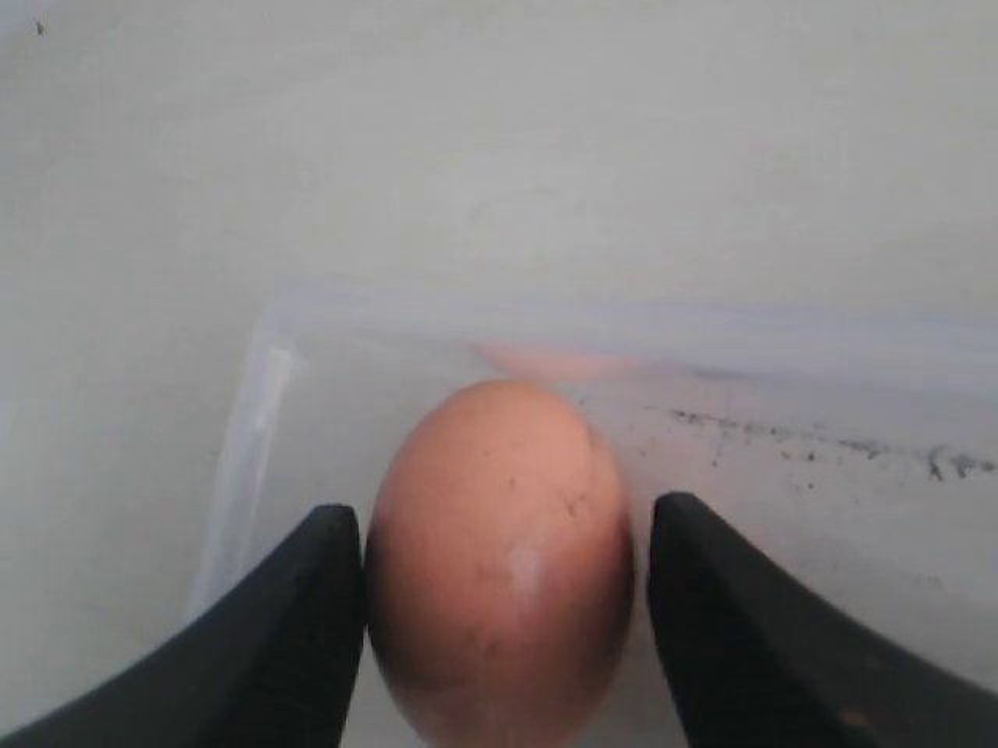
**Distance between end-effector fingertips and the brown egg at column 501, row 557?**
~0.019 m

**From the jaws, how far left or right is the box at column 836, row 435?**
0.052 m to the right

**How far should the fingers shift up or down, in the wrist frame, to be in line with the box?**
0.017 m up

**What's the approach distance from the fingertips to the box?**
~0.008 m

